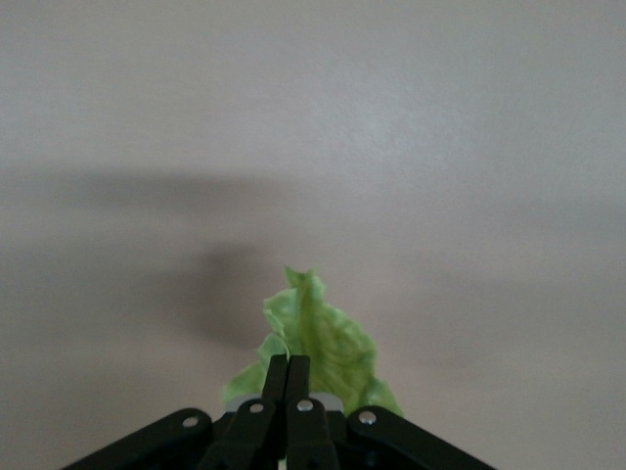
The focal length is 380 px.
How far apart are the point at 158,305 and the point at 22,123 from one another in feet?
0.572

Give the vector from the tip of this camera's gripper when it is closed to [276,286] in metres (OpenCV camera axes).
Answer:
(-0.023, -0.017, 0.163)

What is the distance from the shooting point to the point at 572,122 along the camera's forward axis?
0.318 m

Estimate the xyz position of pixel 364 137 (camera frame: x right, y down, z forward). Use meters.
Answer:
(0.040, -0.080, 0.307)

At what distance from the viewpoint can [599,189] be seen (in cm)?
33.3

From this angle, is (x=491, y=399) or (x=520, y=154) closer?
(x=520, y=154)

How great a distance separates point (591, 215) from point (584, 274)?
0.056 meters

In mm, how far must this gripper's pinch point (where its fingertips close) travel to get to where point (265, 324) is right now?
175

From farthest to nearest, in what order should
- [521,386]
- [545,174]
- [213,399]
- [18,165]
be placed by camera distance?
[521,386], [213,399], [545,174], [18,165]

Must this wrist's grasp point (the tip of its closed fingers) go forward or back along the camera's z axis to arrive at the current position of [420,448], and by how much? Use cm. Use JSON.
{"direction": "back", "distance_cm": 6.9}

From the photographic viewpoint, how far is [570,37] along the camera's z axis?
30.3 centimetres

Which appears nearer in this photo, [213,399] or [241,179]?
[241,179]

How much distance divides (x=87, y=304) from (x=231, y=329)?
0.403 feet

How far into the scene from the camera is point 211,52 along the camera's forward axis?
0.934ft

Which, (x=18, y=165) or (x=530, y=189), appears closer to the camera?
(x=18, y=165)

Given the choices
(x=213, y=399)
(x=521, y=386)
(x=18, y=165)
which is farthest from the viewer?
(x=521, y=386)

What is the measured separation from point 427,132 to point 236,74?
0.523ft

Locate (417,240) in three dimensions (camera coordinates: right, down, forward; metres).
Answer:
(0.089, 0.003, 0.330)

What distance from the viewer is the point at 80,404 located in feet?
1.110

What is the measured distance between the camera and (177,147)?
11.72 inches

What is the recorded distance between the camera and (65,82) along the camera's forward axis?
0.281m

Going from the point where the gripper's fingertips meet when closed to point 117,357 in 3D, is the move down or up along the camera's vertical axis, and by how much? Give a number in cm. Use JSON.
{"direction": "down", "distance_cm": 4.7}

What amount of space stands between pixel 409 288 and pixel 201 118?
0.226 meters

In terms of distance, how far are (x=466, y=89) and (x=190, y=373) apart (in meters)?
0.340

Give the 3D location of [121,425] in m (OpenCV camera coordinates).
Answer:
(-0.179, 0.174, 0.346)

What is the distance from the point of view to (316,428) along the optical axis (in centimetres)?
10.4

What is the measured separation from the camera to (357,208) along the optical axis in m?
0.319
